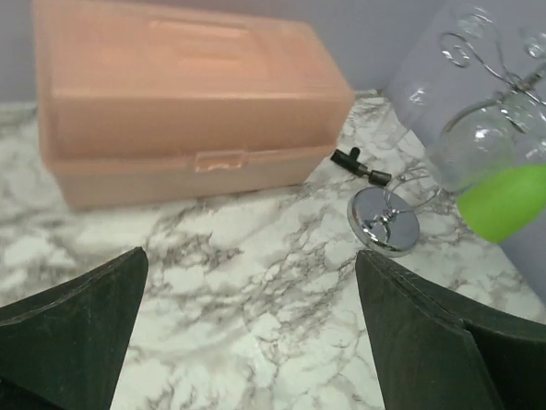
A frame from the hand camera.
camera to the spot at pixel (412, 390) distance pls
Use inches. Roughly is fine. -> The depth is 4 inches.
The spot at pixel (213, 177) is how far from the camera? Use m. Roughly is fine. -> Depth: 0.55 metres.
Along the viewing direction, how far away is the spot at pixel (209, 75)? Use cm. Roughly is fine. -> Its depth is about 45 centimetres.
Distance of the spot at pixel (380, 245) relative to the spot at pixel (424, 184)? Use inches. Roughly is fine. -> About 10 inches, straight-line.
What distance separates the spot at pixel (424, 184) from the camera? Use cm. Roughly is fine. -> It's about 82 centimetres away.
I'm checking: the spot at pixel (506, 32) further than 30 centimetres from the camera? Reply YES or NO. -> YES
